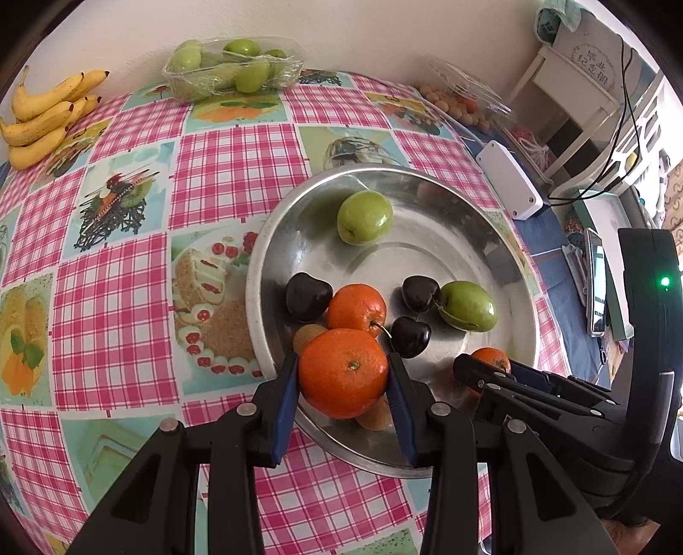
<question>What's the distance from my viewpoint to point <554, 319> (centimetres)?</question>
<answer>Around 23.9 cm.</answer>
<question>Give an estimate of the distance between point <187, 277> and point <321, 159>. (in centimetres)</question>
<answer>Around 16.2 cm.</answer>
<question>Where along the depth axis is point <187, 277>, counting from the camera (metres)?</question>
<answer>Around 0.157 m.</answer>
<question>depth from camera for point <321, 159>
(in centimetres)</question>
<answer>Around 22.8 cm.</answer>
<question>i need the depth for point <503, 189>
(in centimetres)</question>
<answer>Around 28.6 cm.</answer>
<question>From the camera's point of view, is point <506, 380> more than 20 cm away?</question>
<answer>No.</answer>
